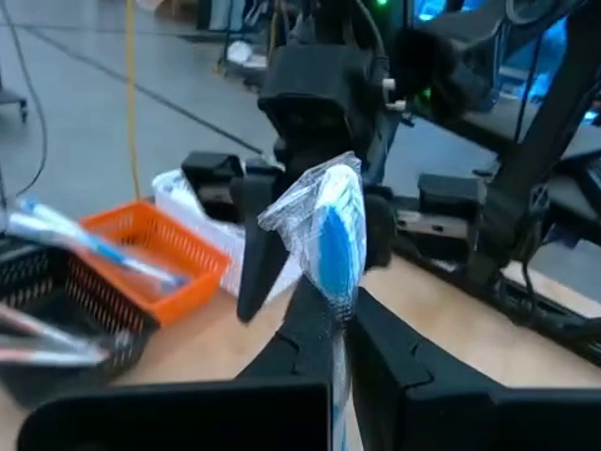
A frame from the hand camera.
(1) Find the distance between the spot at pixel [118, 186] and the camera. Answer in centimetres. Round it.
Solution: 218
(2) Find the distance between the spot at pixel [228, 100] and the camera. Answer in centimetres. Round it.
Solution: 389
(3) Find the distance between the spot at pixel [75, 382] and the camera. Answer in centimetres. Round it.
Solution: 29
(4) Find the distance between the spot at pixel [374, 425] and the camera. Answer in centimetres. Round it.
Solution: 7
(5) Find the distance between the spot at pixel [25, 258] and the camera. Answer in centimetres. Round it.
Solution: 37
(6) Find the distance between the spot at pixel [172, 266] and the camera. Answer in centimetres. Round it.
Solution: 48
